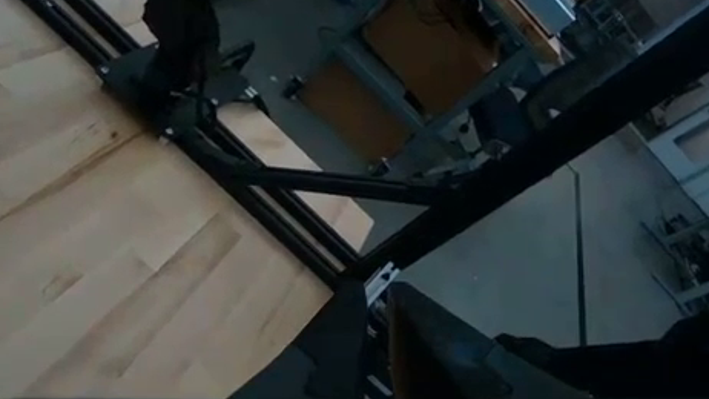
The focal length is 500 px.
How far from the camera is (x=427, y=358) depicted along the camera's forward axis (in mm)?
76

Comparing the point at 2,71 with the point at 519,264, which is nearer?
the point at 2,71

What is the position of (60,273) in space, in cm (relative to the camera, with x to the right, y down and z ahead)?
(-28.5, 7.2, 46.6)

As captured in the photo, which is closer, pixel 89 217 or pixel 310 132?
pixel 89 217

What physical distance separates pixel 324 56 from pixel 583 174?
403.8cm

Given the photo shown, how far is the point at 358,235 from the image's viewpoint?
0.79 m

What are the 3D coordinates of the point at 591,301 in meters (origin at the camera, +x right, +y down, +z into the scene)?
(1.774, 0.767, 3.750)

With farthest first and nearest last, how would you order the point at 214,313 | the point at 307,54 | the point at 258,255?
the point at 307,54 > the point at 258,255 > the point at 214,313

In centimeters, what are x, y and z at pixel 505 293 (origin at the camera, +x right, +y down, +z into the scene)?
(90.0, 56.6, 298.1)

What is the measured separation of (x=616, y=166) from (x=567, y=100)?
3944mm

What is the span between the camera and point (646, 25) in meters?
4.99

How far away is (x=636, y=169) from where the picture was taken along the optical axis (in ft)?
21.58

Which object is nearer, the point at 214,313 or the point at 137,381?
the point at 137,381

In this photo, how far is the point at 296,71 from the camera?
267.5cm

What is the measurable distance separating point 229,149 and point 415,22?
169.2 centimetres

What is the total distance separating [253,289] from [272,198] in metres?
0.14

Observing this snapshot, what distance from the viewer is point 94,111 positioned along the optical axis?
0.59 meters

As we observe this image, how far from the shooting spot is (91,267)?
48.8 cm

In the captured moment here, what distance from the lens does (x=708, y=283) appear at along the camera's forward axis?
4980 mm

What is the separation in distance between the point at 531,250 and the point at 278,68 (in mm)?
2174

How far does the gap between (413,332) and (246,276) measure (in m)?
0.55

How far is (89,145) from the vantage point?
56.4cm

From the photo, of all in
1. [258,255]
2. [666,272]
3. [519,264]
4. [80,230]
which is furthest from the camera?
[666,272]
